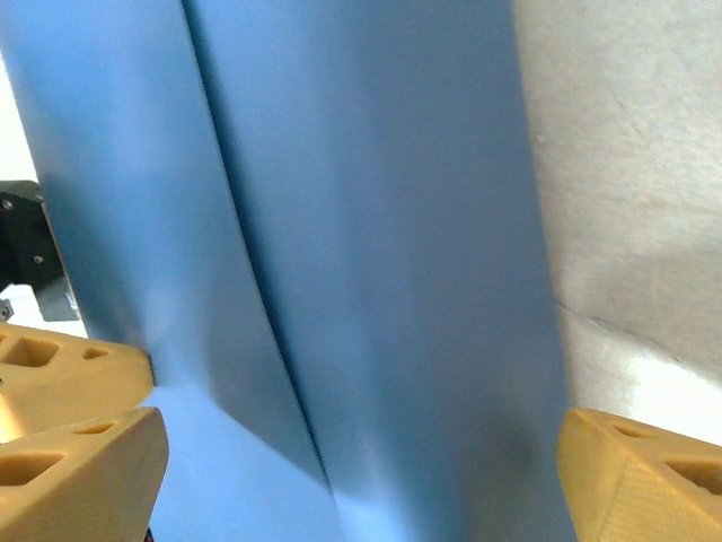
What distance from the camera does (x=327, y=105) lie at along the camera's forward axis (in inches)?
2.95

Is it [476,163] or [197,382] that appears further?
[197,382]

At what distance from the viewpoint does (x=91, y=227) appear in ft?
0.439

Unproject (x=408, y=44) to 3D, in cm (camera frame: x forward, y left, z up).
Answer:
(8.1, -0.9, 4.1)

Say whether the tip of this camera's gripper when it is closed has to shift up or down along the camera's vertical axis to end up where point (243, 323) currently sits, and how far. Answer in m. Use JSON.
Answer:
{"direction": "up", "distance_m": 0.022}

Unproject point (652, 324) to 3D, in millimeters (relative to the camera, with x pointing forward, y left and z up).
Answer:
(104, -69, -13)

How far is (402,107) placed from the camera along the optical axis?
8.0 cm

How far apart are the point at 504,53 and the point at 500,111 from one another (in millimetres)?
13

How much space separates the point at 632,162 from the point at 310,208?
0.237 ft

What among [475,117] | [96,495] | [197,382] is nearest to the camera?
[96,495]

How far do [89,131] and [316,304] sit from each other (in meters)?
0.084

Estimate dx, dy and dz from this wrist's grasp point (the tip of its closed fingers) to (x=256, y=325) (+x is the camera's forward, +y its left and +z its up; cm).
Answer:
(0.2, 2.3, 2.1)

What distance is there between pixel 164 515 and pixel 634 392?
6.41 inches

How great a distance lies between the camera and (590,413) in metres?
0.087

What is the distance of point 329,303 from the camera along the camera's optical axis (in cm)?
8.3

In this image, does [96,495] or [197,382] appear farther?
[197,382]

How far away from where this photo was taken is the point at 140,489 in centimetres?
8.6

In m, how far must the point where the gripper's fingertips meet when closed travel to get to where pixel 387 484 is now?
0.012

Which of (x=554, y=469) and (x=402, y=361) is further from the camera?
(x=554, y=469)

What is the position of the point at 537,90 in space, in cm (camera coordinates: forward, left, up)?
(10.6, -4.3, 4.3)

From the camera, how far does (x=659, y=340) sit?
0.103 meters

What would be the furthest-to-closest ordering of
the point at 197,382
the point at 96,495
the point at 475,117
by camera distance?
the point at 197,382 → the point at 475,117 → the point at 96,495

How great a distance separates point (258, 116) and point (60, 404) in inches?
3.56

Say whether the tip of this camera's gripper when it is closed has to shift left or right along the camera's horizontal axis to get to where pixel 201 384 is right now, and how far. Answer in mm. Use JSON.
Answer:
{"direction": "left", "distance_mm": 42}

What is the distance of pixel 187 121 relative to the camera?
3.59 inches

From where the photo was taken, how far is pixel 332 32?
7.3 centimetres

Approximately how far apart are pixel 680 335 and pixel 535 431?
0.130 feet
